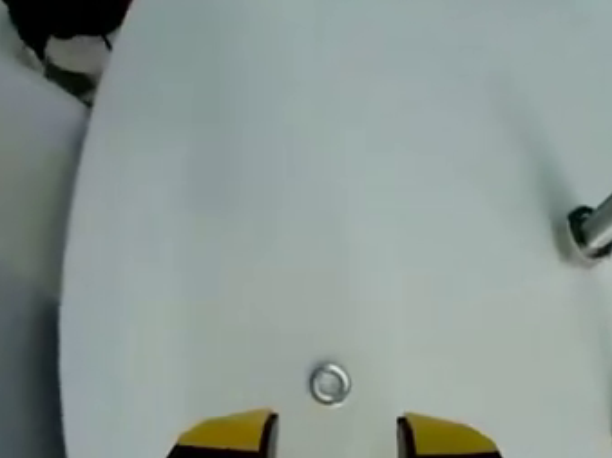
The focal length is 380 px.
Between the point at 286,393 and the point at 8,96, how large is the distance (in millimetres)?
268

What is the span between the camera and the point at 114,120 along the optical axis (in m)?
0.248

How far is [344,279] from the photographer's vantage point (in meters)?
0.185

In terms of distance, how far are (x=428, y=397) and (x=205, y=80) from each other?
0.245 m

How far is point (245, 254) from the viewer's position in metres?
0.194

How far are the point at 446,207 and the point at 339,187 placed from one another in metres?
0.059

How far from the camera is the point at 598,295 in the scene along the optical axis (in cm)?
16.9

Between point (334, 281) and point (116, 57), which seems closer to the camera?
point (334, 281)

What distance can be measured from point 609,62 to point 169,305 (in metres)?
0.423

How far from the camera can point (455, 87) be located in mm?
240

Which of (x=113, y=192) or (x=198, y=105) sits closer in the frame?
(x=113, y=192)

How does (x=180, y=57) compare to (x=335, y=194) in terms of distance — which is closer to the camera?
(x=335, y=194)

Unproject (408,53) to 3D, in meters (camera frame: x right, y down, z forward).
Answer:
(0.074, -0.131, 0.258)

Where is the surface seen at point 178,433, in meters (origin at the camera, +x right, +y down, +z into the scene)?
(-0.061, 0.095, 0.155)

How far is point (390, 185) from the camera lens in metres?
0.207

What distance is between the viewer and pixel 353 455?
147mm

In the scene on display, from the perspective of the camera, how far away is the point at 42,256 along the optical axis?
8.03 inches

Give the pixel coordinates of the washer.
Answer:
[330,384]
